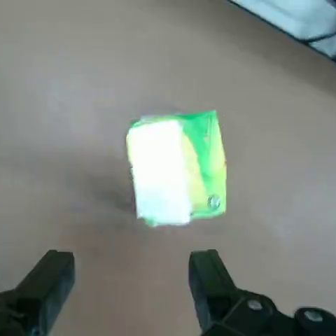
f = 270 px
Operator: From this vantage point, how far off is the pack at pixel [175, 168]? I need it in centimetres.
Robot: 30.3 centimetres
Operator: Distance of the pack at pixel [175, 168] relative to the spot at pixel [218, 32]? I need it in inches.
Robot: 8.1 inches
